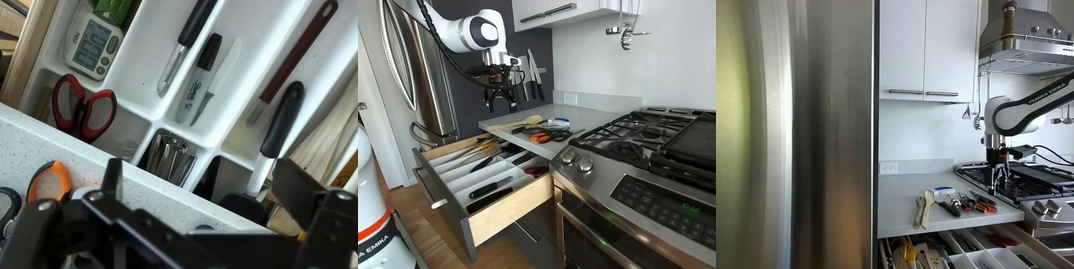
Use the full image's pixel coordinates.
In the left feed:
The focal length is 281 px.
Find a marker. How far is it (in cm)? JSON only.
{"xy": [197, 86], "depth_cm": 41.9}
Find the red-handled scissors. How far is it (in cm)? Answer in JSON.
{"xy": [83, 121], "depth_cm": 40.5}
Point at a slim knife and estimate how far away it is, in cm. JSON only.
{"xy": [228, 62], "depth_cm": 41.8}
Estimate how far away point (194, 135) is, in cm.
43.0
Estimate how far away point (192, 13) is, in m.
0.39
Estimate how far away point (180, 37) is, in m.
0.40
